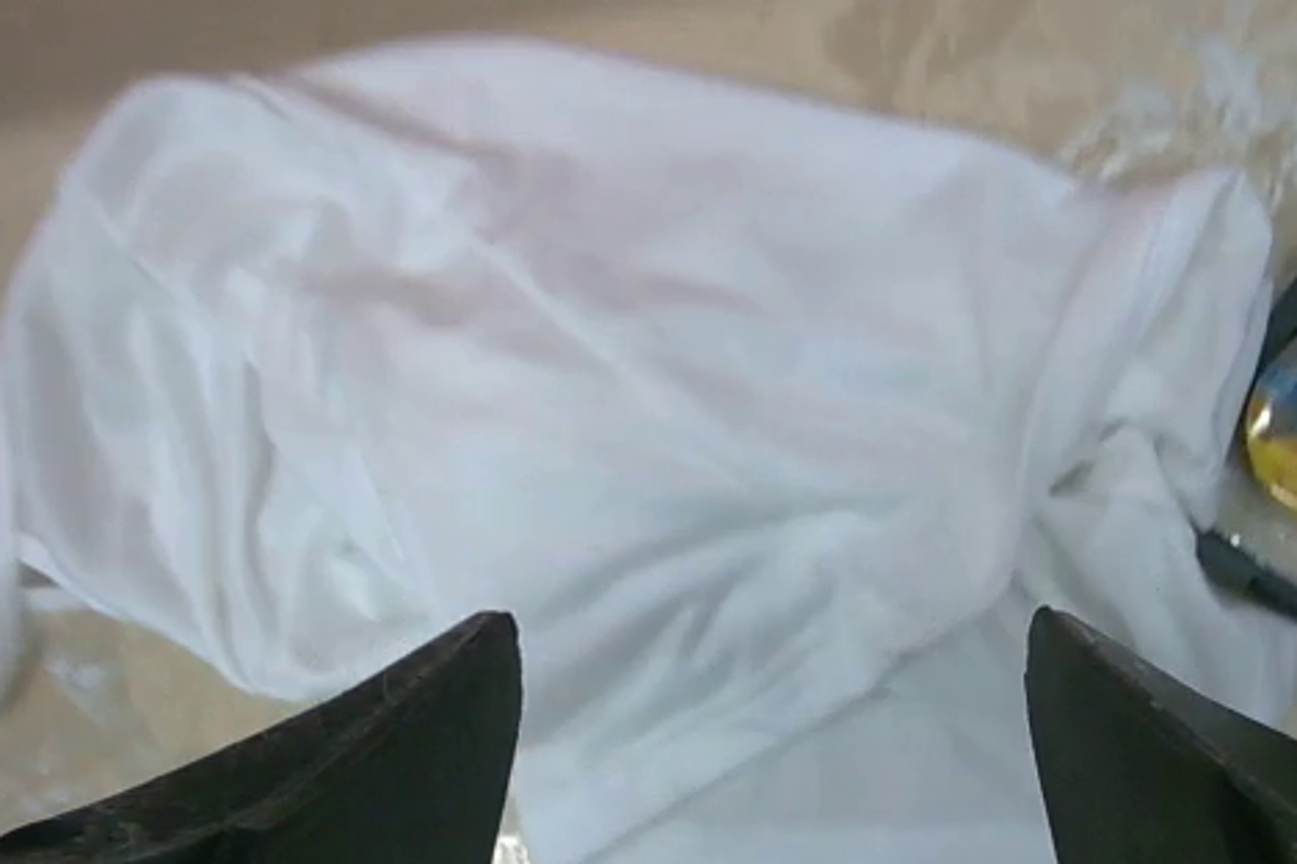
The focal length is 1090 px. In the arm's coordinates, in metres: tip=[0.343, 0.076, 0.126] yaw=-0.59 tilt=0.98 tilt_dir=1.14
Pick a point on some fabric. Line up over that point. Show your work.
Fabric: pixel (738, 385)
Going straight down, the gripper lands at: (873, 623)
Gap right in the picture ≈ -0.026 m
Gap up in the picture ≈ 0.050 m
Picture right, in the arm's axes = (cos(yaw), sin(yaw)) = (cos(-0.59), sin(-0.59)) = (0.831, -0.556)
Picture up, in the arm's axes = (-sin(yaw), cos(yaw)) = (0.556, 0.831)
Move = gap right · picture right + gap up · picture up = -0.026 · (0.831, -0.556) + 0.050 · (0.556, 0.831) = (0.006, 0.056) m
New position = tip + move = (0.343, 0.076) + (0.006, 0.056) = (0.349, 0.132) m
Length of the move = √(0.006² + 0.056²) = 0.056 m
Lined up already (within 0.02 m)? 0.056 ≥ 0.02, so no
